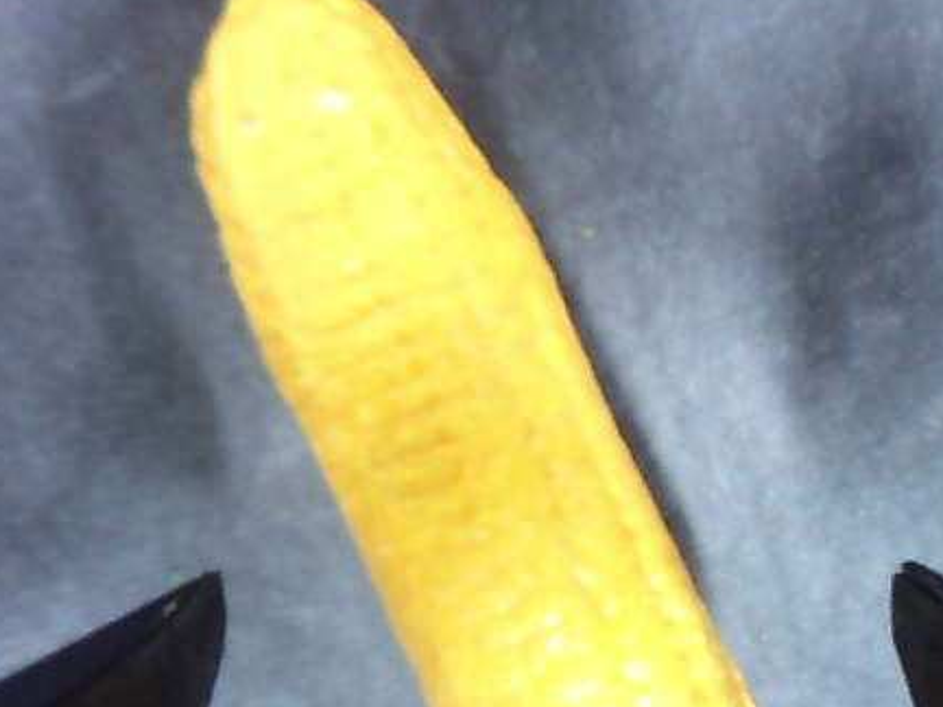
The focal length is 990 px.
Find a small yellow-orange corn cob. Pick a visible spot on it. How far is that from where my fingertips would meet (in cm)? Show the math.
Where the fingertips would meet: at (561, 600), depth ~ 13.3 cm
Small yellow-orange corn cob: at (481, 465), depth ~ 12.5 cm
Forward = object depth - fingertip depth = 12.5 - 13.3 = -0.8 cm
Right of the fingertips ~ -1.0 cm
Down from the fingertips ~ -1.9 cm
Straight-line distance = sqrt(forward**2 + right**2 + down**2) = sqrt((-0.8)**2 + (-1.0)**2 + (-1.9)**2) = 2.3 cm
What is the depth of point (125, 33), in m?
0.146
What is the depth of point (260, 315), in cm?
12.8
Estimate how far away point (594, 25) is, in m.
0.153
